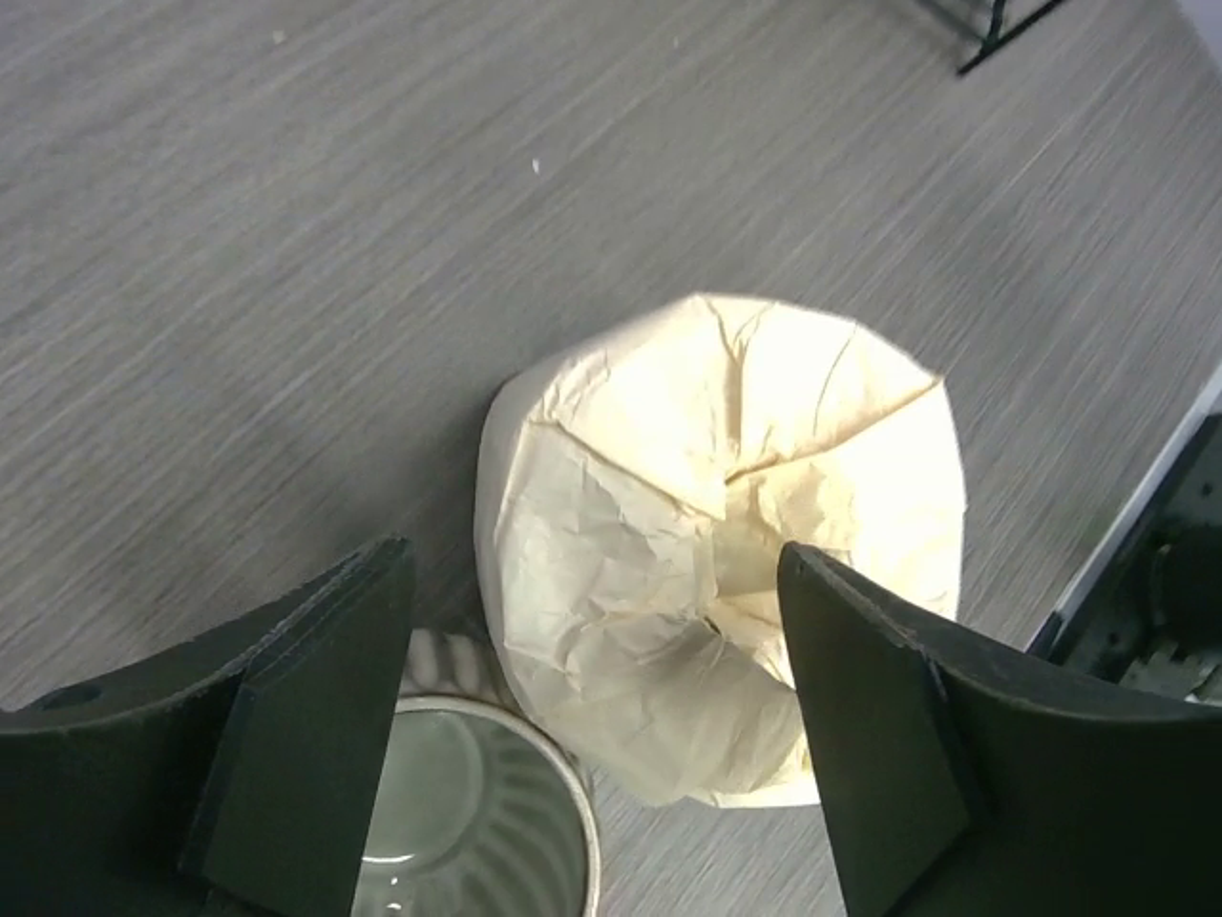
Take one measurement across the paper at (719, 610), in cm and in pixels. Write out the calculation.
Actual size ≈ 10.4 cm
Opposite edges: (719, 297), (719, 805)
Size in pixels = 805 - 297 = 508 px
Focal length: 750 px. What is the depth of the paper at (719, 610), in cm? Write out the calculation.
Depth = focal length × actual size / size in pixels = 750 × 10.4 / 508 = 15.4 cm
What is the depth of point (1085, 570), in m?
0.34
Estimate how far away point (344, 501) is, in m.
0.23
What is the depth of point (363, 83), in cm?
24.7
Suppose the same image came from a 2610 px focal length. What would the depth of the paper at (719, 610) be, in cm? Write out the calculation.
Depth = focal length × actual size / size in pixels = 2610 × 10.4 / 508 = 53.4 cm
